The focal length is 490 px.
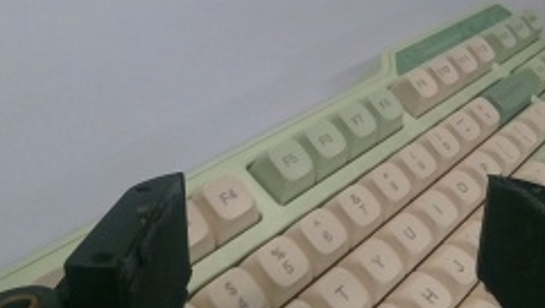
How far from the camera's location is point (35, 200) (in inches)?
7.21

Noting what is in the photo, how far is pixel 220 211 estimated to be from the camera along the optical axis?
0.494 feet

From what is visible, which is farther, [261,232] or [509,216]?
[261,232]

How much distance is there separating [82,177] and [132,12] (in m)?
0.119

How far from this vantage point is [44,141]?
0.667 ft

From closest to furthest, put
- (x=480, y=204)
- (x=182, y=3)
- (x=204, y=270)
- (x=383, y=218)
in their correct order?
1. (x=204, y=270)
2. (x=383, y=218)
3. (x=480, y=204)
4. (x=182, y=3)

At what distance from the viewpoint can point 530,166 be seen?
21.2cm

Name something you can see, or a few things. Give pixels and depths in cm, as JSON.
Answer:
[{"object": "keyboard", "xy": [394, 211], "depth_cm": 17.7}]

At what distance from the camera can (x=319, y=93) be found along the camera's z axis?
26.4 centimetres

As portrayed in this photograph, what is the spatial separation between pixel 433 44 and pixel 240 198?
0.157 metres

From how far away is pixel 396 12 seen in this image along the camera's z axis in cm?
34.3

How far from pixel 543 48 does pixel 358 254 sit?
0.207 metres

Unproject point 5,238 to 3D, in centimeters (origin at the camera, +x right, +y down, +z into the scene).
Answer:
(-9.2, 3.0, 17.0)

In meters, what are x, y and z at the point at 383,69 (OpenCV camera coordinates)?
(0.054, -0.041, 0.241)

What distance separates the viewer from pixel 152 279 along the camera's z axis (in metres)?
0.078

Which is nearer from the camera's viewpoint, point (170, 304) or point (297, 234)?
point (170, 304)

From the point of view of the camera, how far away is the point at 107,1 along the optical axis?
11.00 inches

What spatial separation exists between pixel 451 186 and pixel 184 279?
0.420ft
